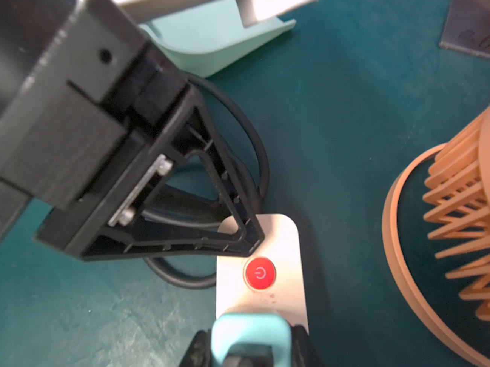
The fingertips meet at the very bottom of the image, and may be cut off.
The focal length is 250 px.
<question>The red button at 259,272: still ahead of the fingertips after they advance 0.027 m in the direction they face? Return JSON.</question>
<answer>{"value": true}</answer>
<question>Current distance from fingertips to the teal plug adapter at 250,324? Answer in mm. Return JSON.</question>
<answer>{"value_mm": 18}</answer>
